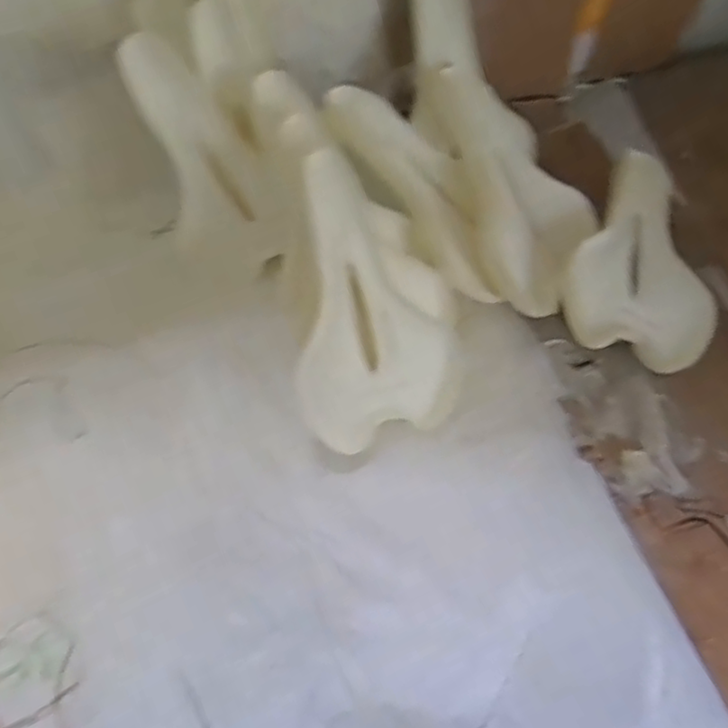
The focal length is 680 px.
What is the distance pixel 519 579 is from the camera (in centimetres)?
60.6

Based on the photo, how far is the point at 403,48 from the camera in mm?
751

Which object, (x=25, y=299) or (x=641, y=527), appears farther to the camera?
(x=25, y=299)

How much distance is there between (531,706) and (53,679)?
40.3 cm

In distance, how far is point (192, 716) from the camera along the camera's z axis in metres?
0.569

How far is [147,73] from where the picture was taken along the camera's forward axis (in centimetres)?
58.5

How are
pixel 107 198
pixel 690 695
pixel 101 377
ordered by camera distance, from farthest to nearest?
pixel 107 198, pixel 101 377, pixel 690 695

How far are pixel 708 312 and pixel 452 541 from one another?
34.6 centimetres

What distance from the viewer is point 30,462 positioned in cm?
67.0

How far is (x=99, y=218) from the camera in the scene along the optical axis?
0.796 m

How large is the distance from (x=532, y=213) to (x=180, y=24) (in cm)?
38.0

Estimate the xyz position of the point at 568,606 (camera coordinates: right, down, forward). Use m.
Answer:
(0.176, 0.209, 0.595)

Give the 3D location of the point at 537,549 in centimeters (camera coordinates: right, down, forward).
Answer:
(15.5, 16.6, 61.6)

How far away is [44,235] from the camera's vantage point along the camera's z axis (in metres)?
0.781

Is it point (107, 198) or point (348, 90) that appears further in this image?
point (107, 198)

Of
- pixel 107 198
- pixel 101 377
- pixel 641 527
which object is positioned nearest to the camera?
pixel 641 527

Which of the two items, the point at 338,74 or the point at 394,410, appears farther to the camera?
the point at 338,74

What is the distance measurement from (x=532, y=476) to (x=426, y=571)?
0.133 meters

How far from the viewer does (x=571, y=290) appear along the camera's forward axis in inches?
26.56

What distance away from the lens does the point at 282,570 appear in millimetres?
625

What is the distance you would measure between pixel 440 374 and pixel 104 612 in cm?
37.5

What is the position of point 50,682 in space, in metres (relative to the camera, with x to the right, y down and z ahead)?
(-0.269, 0.272, 0.579)

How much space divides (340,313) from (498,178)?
0.226 metres
